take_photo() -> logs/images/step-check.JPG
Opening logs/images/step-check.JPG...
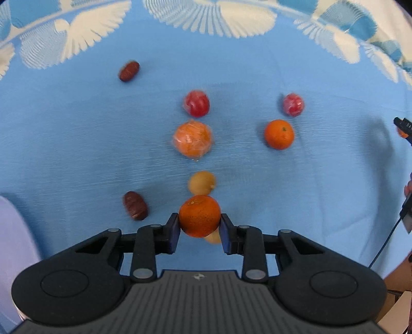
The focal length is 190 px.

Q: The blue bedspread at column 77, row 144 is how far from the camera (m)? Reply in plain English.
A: From the lens, the blue bedspread at column 77, row 144 is about 0.197 meters away.
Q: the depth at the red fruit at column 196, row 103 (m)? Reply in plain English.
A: Relative to the camera, the red fruit at column 196, row 103 sits at a depth of 0.201 meters.
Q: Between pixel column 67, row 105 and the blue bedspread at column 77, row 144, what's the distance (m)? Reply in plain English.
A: The 3D distance between pixel column 67, row 105 and the blue bedspread at column 77, row 144 comes to 0.069 meters.
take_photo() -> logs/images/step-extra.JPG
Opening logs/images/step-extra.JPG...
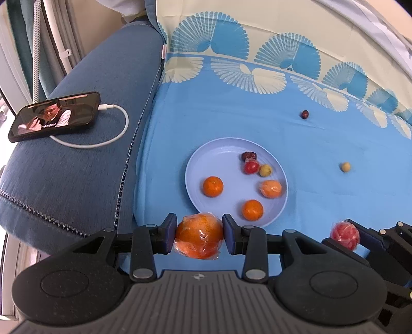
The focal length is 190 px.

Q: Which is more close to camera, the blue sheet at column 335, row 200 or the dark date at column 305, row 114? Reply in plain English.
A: Between the dark date at column 305, row 114 and the blue sheet at column 335, row 200, the nearer to the camera turns out to be the blue sheet.
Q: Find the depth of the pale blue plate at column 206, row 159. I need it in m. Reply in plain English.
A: The pale blue plate at column 206, row 159 has a depth from the camera of 0.378 meters.
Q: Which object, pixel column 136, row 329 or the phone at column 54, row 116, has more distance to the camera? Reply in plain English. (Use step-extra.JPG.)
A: Out of pixel column 136, row 329 and the phone at column 54, row 116, the one further from the camera is the phone at column 54, row 116.
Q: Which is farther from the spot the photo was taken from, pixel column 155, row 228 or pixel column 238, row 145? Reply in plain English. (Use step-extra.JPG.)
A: From the camera's viewpoint, the farther of pixel column 155, row 228 and pixel column 238, row 145 is pixel column 238, row 145.
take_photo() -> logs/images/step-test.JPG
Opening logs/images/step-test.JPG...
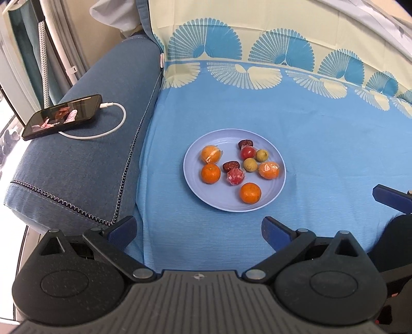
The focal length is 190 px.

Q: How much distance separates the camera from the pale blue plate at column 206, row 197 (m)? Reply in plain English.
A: The camera's distance to the pale blue plate at column 206, row 197 comes out to 0.333 meters.
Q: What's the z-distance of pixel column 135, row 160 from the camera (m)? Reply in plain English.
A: Seen from the camera, pixel column 135, row 160 lies at a depth of 0.365 meters.
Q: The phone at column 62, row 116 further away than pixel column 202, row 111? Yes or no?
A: No.
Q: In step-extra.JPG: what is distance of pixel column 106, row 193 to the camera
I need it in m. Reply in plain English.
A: In camera coordinates, pixel column 106, row 193 has a depth of 0.248 meters.
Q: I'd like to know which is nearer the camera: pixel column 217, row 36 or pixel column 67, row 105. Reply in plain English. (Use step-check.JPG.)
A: Of pixel column 217, row 36 and pixel column 67, row 105, the one in front from the camera's view is pixel column 67, row 105.
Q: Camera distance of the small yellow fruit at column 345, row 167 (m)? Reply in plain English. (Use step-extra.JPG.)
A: The z-distance from the camera to the small yellow fruit at column 345, row 167 is 0.391 meters.
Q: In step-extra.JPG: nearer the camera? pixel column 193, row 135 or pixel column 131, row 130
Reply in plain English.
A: Looking at pixel column 193, row 135 and pixel column 131, row 130, what sits nearer the lens is pixel column 131, row 130.
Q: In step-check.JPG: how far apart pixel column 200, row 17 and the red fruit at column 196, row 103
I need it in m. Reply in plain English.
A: Straight-line distance, pixel column 200, row 17 to the red fruit at column 196, row 103: 0.206 meters.
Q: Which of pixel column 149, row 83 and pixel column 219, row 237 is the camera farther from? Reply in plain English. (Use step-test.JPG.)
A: When pixel column 149, row 83 and pixel column 219, row 237 are compared by camera distance, the farther is pixel column 149, row 83.
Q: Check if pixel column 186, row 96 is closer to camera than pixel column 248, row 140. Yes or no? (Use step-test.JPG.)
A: No.
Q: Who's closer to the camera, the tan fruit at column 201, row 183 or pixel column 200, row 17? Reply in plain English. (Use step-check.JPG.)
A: Between the tan fruit at column 201, row 183 and pixel column 200, row 17, the one more in the foreground is the tan fruit at column 201, row 183.
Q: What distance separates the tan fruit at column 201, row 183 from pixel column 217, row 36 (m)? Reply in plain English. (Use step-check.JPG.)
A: Going straight from the tan fruit at column 201, row 183 to pixel column 217, row 36 covers 0.239 meters.
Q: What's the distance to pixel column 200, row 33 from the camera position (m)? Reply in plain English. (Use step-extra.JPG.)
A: From the lens, pixel column 200, row 33 is about 0.497 meters away.
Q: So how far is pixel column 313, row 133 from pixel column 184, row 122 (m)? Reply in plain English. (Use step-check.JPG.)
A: The real-world distance between pixel column 313, row 133 and pixel column 184, row 122 is approximately 0.182 meters.
